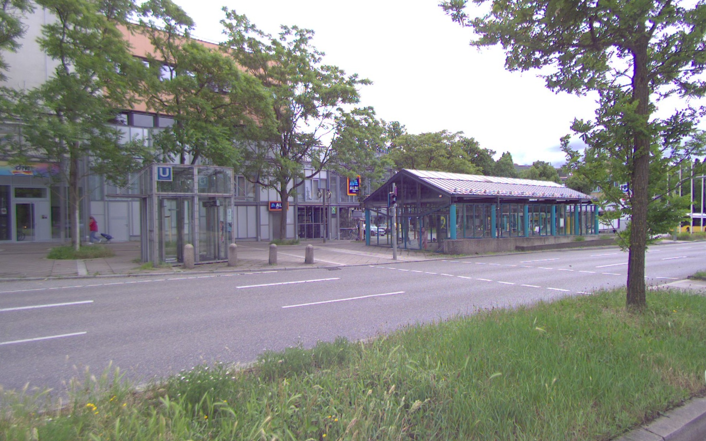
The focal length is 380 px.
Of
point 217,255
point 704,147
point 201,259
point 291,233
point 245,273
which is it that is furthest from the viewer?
point 291,233

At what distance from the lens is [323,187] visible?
34.4 m

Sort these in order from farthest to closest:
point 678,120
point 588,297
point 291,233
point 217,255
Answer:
point 291,233 → point 217,255 → point 588,297 → point 678,120

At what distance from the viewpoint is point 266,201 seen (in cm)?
3069

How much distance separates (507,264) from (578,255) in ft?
20.2

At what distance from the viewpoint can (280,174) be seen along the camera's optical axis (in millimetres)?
23249

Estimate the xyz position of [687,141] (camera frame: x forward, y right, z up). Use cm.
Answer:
(557, 488, 111)

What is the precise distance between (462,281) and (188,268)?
864 cm

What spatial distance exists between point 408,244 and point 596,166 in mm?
16637

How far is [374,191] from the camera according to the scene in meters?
24.4

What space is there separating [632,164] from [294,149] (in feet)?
76.9

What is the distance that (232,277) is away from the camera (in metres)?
10.8

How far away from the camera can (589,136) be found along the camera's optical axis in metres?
5.50

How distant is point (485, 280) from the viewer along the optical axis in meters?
9.83

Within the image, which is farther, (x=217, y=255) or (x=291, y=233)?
(x=291, y=233)

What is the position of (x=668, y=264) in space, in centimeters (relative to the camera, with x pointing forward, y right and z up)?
(1272, 1051, -142)

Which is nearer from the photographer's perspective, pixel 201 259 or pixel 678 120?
pixel 678 120

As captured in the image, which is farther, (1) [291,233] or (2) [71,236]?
(1) [291,233]

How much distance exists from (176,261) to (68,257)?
475 cm

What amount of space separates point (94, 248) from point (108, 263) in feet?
11.5

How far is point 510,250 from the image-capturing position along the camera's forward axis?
20825 mm

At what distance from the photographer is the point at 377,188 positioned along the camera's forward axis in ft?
79.6

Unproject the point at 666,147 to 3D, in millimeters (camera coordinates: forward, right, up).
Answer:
(5647, 4650, 1045)
